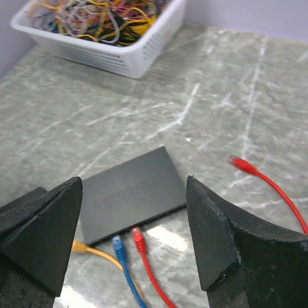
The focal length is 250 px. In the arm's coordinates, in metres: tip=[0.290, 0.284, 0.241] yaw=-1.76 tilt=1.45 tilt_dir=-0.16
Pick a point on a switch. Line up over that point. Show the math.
Switch: pixel (133, 192)
Going straight down, the gripper lands at: (178, 256)
Offset right in the image ≈ -0.055 m
Offset up in the image ≈ 0.083 m
Image right, in the arm's axes = (cos(yaw), sin(yaw)) = (cos(-1.76), sin(-1.76)) = (-0.188, -0.982)
Image up, in the arm's axes = (-sin(yaw), cos(yaw)) = (0.982, -0.188)
Move = offset right · image right + offset up · image up = -0.055 · (-0.188, -0.982) + 0.083 · (0.982, -0.188) = (0.092, 0.038) m
Goal = tip + move = (0.290, 0.284) + (0.092, 0.038) = (0.382, 0.322) m
Length of the move = √(0.092² + 0.038²) = 0.100 m
Lined up before the move (within 0.02 m)? 0.100 ≥ 0.02, so no
